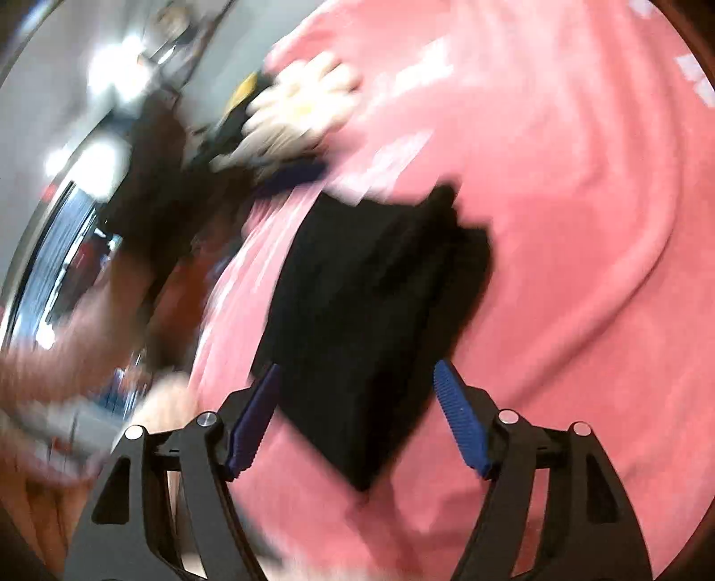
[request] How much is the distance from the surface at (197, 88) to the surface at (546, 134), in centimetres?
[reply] I'd say 214.3 cm.
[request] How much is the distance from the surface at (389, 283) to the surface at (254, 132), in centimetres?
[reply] I'd say 92.3 cm.
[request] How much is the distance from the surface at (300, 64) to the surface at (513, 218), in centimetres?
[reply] I'd say 125.1 cm.
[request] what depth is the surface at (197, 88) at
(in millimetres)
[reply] I'd estimate 1311 mm.
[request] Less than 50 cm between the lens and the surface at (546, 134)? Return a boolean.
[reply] True
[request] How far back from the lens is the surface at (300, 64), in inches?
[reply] Estimated at 36.2 in.
